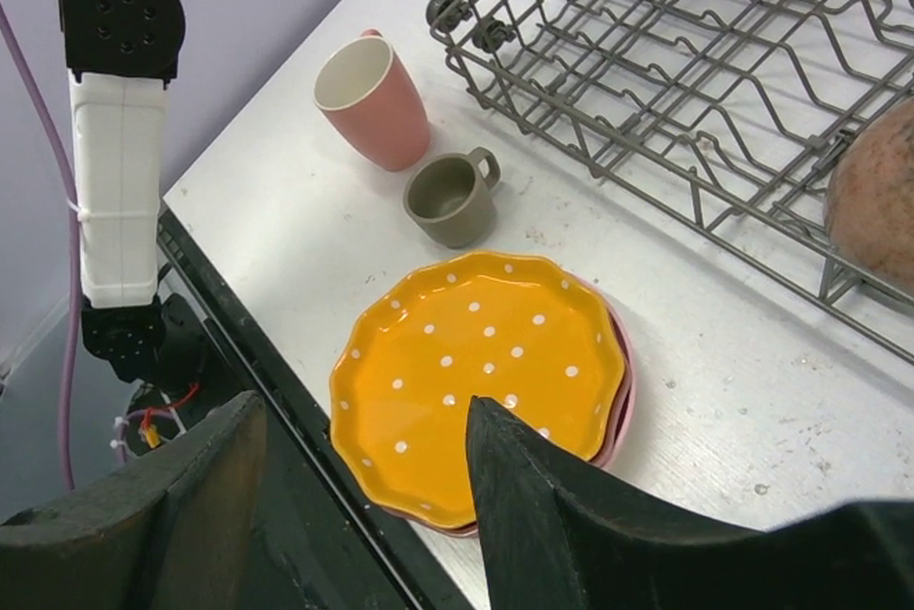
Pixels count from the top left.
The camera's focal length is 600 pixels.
If the camera panned right, would the speckled terracotta bowl at (895,215)'s distance from the centre of the view grow?
=> No.
Which image direction, left or right, takes a centred tool toward the speckled terracotta bowl at (895,215)?
=> Right.
